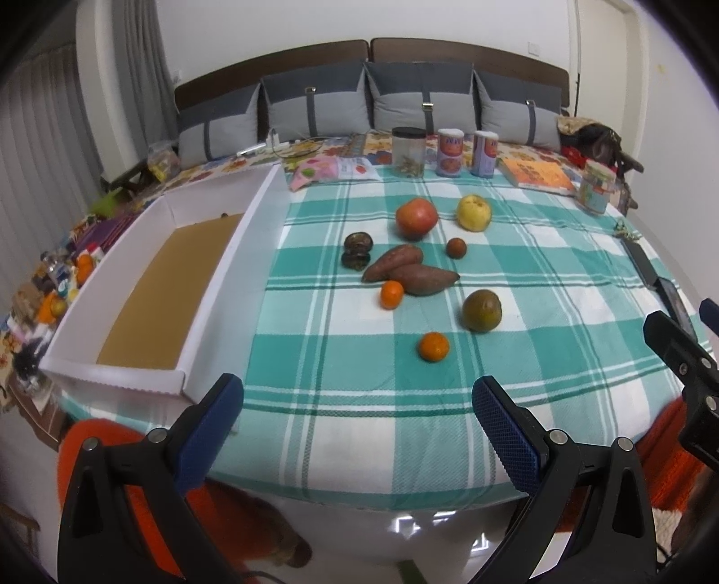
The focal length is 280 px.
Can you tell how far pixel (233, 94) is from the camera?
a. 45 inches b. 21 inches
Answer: a.
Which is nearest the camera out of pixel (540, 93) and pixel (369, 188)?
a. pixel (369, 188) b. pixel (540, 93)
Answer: a.
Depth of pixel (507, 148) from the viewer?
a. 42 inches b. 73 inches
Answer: a.
